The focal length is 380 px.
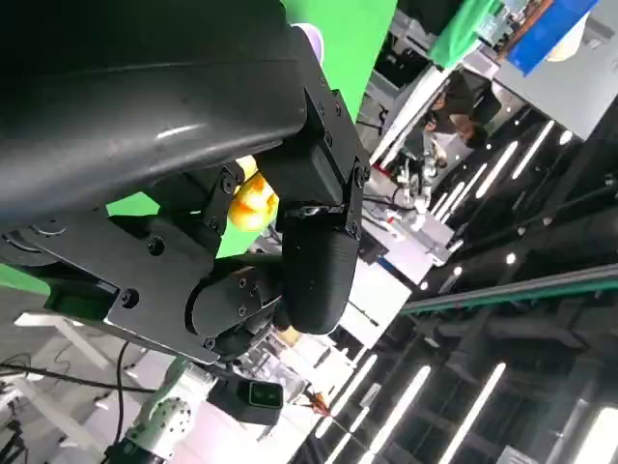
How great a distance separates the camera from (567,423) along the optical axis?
288.2cm

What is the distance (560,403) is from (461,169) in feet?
12.801

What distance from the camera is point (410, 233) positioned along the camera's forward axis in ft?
10.194

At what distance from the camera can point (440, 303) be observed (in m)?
5.203

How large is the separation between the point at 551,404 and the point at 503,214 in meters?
3.210

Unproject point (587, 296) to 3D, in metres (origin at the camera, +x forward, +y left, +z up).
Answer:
(3.491, -2.537, -0.585)

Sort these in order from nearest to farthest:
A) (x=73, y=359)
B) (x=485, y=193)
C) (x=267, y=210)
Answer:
1. (x=267, y=210)
2. (x=73, y=359)
3. (x=485, y=193)

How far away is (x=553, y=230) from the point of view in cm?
447.5

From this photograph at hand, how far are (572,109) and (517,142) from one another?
5.268 meters

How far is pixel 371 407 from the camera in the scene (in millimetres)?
5284

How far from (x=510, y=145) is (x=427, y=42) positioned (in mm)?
5714

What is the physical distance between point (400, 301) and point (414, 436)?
180.8 cm

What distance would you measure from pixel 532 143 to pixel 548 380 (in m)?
3.656

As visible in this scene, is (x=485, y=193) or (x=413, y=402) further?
(x=485, y=193)

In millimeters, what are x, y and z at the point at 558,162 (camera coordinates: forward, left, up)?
(5265, -3415, 991)

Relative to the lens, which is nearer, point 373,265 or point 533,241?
point 373,265

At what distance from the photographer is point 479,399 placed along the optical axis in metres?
3.754

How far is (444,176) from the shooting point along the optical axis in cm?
612.5

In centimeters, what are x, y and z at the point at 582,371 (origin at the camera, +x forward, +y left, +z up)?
(311.0, -222.2, -114.8)

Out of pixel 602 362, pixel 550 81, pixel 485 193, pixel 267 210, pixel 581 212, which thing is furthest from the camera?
pixel 485 193

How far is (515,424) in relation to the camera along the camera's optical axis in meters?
3.325

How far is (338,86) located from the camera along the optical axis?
618 mm

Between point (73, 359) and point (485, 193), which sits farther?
point (485, 193)
